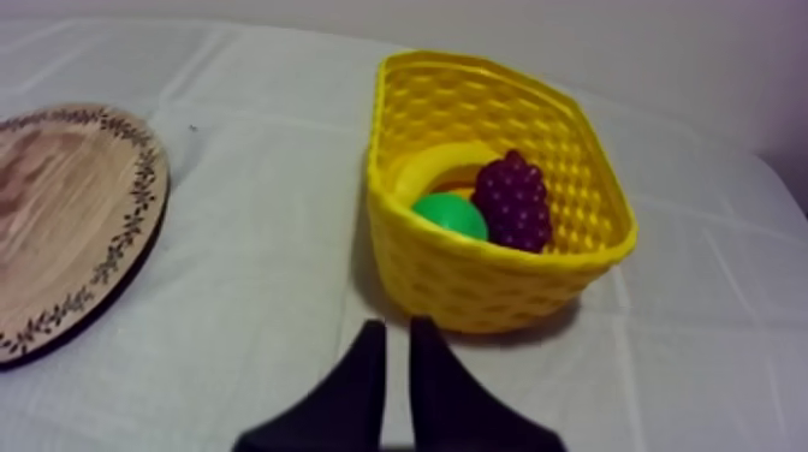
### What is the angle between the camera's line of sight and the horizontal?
about 46 degrees

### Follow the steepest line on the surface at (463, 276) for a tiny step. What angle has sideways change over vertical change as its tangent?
about 10 degrees

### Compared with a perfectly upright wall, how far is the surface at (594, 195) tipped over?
about 13 degrees

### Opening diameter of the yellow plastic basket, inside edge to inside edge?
about 8.6 in

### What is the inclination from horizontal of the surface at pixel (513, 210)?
about 22 degrees

